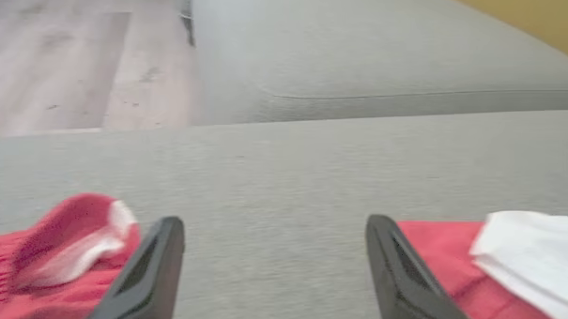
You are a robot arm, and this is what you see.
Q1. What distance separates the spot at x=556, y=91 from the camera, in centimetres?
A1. 64.3

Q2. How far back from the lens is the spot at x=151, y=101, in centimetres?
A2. 133.7

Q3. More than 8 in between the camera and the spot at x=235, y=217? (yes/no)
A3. yes

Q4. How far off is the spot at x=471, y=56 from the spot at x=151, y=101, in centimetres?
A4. 93.7

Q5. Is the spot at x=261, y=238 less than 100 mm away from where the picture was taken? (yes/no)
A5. no

